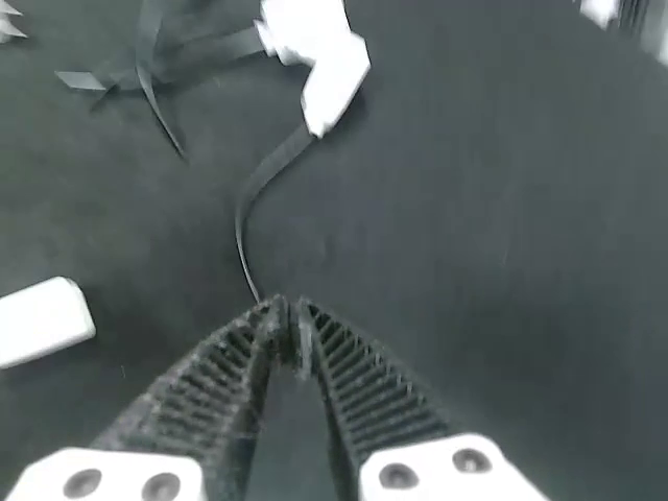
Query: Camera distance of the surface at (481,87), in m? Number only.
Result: 0.336
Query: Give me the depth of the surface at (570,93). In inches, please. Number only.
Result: 13.7
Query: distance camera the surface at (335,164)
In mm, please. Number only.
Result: 306
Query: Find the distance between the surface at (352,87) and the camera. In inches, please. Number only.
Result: 11.8
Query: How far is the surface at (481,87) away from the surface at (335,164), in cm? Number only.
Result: 12.3
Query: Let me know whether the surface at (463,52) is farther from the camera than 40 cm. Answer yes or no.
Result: no
